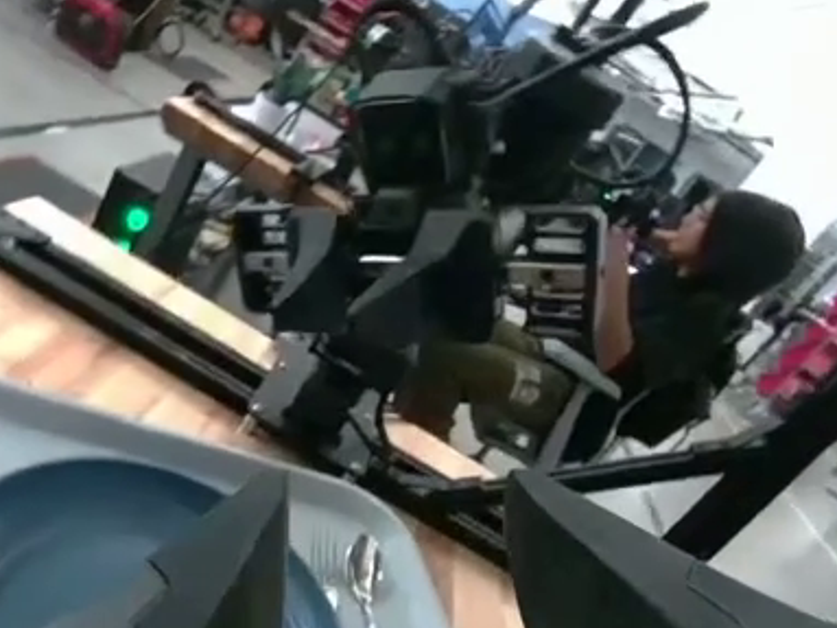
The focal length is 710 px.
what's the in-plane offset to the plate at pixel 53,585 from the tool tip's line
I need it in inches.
7.2 inches left / 7.9 inches down
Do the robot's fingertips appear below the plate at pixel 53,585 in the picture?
no
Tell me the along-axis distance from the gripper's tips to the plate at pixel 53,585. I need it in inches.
10.0 inches
